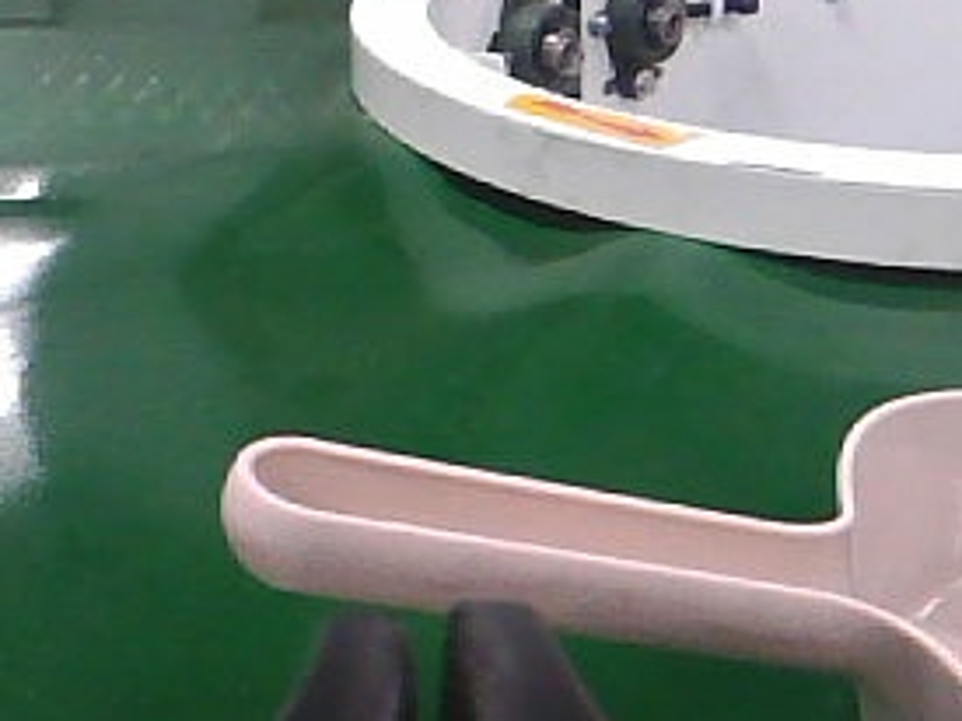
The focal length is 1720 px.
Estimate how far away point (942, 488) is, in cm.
42.3
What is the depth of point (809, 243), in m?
0.631
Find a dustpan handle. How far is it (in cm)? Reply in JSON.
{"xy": [348, 523], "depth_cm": 29.5}
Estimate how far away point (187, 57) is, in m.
0.929
